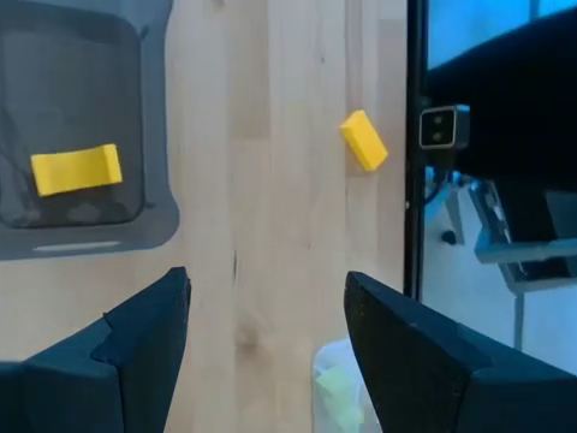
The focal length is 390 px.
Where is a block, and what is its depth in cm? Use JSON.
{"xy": [76, 170], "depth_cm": 31.4}
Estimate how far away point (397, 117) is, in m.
0.473
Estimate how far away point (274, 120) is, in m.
0.401
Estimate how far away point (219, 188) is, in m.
0.379
